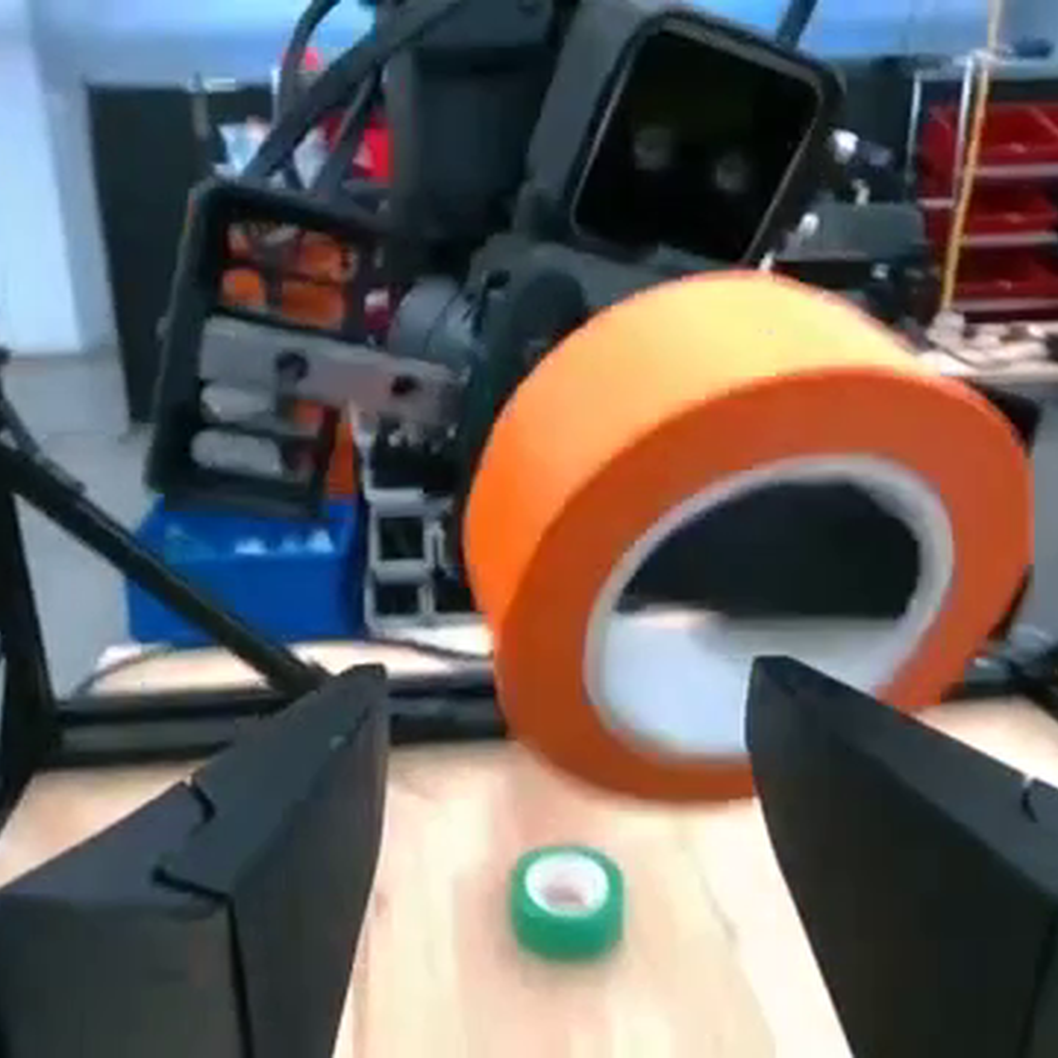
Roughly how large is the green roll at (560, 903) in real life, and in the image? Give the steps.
True size: about 5.9 cm
Opposite edges: (509, 903), (624, 903)
Apparent size = 624 - 509 = 115 px
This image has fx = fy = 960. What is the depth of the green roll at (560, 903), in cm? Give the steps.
Depth = focal length * true size / apparent size = 960 * 5.9 / 115 = 49.3 cm
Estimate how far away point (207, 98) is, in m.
4.422
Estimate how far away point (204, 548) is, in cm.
239.6
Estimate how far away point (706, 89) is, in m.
0.185
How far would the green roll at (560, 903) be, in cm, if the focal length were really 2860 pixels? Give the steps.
Depth = focal length * true size / apparent size = 2860 * 5.9 / 115 = 146.7 cm
